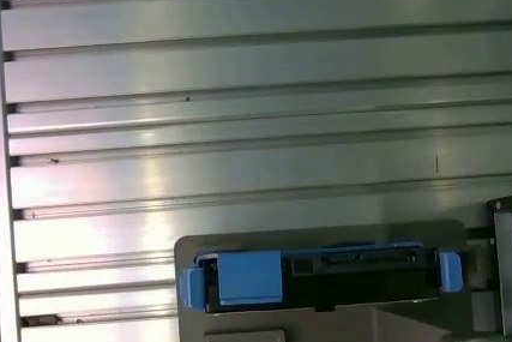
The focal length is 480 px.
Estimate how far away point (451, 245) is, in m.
0.354
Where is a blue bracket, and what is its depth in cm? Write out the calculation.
Pixel: (450, 259)
Opposite edges: (449, 252), (453, 292)
Size in the image = sqrt((453 - 449)**2 + (292 - 252)**2) = 40 px
Actual size ~ 1.6 cm
Depth = focal length * actual size / size in the image = 480 * 1.6 / 40 = 19.2 cm
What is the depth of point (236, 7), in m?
0.363
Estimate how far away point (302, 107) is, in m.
0.362
